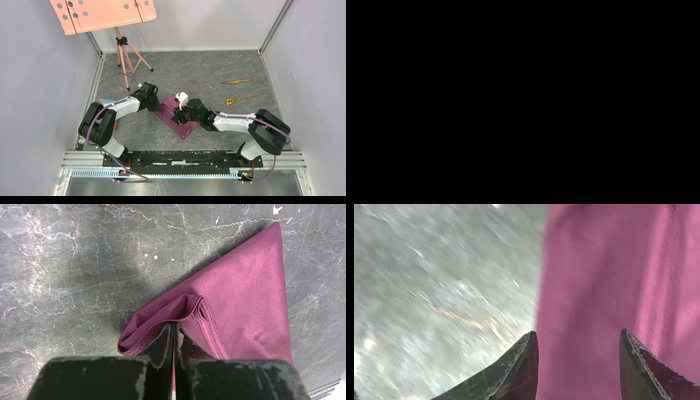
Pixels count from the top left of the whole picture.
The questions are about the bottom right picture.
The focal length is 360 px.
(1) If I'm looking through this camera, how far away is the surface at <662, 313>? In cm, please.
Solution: 19.2 centimeters
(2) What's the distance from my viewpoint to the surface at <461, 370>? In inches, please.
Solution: 9.5 inches
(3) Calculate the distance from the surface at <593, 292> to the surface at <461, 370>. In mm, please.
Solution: 99 millimeters
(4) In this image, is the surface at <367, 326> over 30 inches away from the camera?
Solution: Nope
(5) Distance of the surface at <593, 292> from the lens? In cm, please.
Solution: 21.1 centimeters
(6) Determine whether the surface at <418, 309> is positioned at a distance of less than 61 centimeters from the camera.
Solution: Yep
